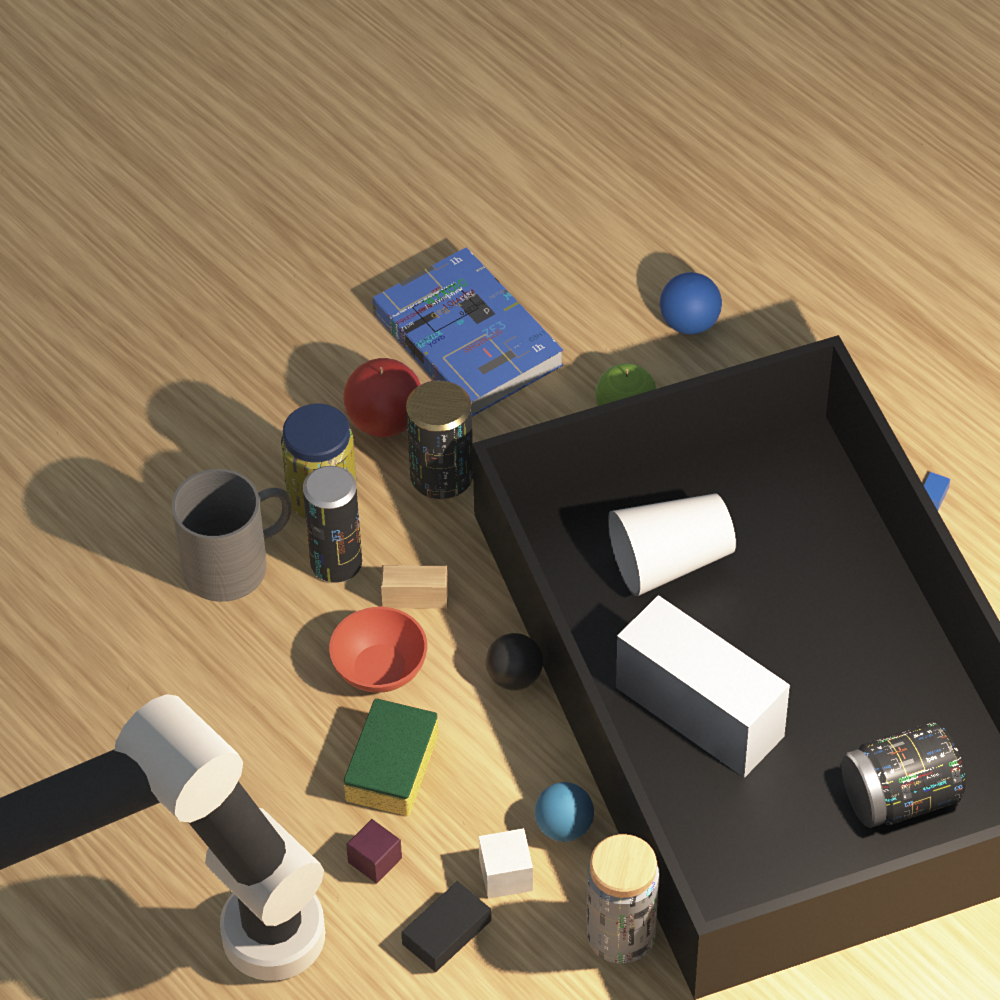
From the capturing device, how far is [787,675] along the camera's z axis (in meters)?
3.234

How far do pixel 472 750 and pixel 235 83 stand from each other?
0.950 meters

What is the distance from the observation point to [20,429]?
343.9cm

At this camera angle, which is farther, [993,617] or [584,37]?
[584,37]

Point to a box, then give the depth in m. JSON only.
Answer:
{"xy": [446, 926], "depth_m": 3.042}

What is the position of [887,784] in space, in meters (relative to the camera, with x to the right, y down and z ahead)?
(0.365, 0.268, 3.069)

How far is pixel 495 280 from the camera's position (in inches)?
138.62

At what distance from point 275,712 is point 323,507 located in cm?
20.8

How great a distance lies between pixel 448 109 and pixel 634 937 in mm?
1119

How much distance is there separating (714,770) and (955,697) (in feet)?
0.835

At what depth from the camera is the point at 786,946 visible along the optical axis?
3.003 metres

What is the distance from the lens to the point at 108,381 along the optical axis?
11.406 feet

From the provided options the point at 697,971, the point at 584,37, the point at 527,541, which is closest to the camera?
the point at 697,971

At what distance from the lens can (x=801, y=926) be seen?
117.42 inches

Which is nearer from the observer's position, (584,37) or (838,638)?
(838,638)

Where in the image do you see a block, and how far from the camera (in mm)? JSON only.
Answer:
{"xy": [701, 686], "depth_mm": 3119}

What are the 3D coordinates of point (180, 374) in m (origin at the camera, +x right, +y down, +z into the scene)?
(-0.341, -0.134, 3.481)

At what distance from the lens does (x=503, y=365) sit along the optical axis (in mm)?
3449

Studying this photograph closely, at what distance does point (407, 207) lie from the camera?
3622 mm
